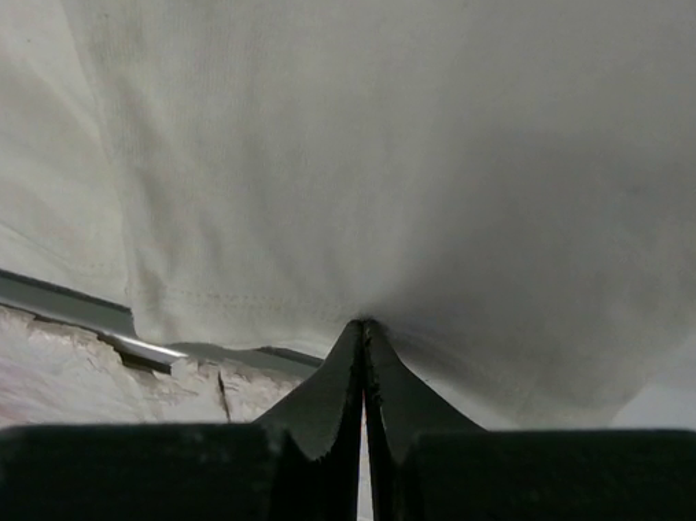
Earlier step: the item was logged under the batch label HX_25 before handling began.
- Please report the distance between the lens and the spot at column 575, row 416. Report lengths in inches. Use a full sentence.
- Looking through the camera, the spot at column 575, row 416 is about 6 inches away.
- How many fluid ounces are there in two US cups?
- 16 fluid ounces
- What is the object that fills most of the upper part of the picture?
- It is a piece of pale, off-white fabric with a line of stitching near its edge.
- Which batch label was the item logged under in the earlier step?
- The item was logged under the batch label HX_25.
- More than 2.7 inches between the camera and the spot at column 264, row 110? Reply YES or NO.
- YES.
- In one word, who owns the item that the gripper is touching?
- Unknown
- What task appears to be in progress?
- Grasping or handling cloth
